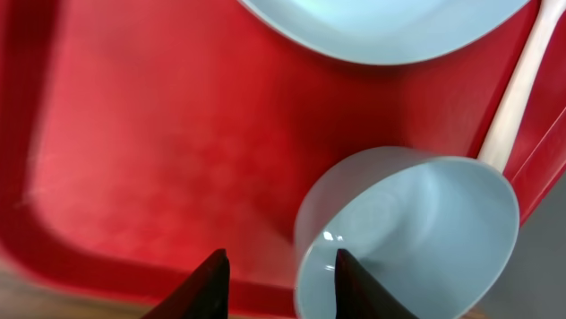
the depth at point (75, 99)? approx. 126 mm
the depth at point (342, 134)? approx. 159 mm
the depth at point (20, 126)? approx. 121 mm
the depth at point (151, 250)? approx. 162 mm
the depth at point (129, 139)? approx. 137 mm
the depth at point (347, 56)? approx. 123 mm
